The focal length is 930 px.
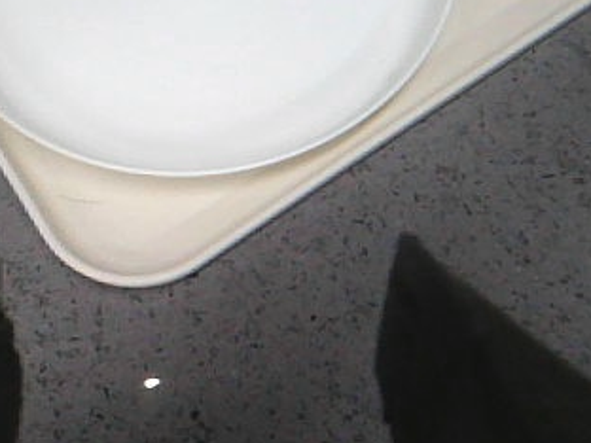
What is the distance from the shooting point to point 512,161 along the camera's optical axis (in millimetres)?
301

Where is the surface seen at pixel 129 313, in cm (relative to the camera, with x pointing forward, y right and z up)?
(28.2, -5.0, -2.8)

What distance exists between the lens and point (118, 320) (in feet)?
0.92

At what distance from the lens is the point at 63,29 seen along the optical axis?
314mm

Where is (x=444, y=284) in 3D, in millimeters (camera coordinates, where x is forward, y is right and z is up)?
(110, 17, -7)

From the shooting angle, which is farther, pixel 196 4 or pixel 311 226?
pixel 196 4

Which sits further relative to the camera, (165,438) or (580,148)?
(580,148)

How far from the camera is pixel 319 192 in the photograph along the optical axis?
0.30 m

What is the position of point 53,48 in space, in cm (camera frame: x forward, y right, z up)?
(31.1, -8.3, 5.9)

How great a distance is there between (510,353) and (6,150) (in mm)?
231

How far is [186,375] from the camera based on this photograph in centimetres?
27.6

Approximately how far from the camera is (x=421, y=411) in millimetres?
110

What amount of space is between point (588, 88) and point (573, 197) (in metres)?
0.04

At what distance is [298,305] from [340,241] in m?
0.02

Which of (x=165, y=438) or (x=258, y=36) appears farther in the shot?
(x=258, y=36)

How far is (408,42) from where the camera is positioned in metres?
0.31

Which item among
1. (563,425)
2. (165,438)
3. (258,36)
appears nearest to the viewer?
(563,425)

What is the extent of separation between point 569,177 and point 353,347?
87 millimetres

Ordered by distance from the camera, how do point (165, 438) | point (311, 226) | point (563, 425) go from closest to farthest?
point (563, 425)
point (165, 438)
point (311, 226)

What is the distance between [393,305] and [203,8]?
0.22 metres

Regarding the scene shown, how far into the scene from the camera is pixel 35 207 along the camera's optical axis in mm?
282

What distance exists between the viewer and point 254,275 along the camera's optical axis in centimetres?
28.6

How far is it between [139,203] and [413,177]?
0.09 meters
